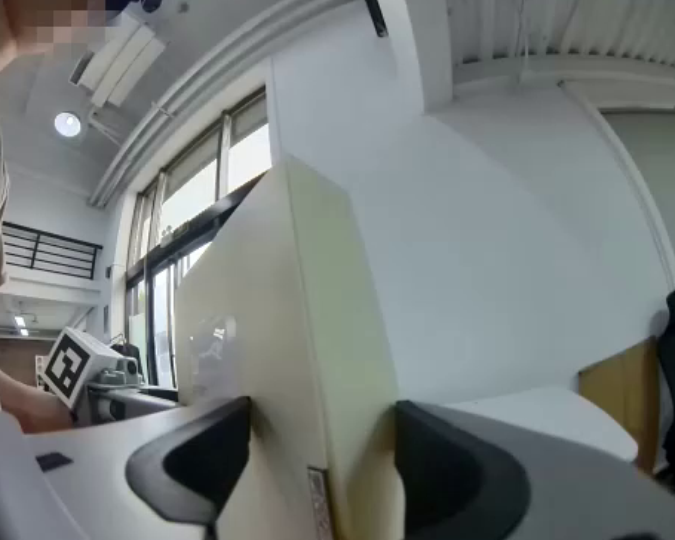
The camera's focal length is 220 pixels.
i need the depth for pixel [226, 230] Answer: 12.1 cm
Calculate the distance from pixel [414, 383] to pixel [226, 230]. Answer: 112.1 cm
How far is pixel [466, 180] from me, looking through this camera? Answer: 111.8 cm
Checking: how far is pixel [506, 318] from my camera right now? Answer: 90.5 cm
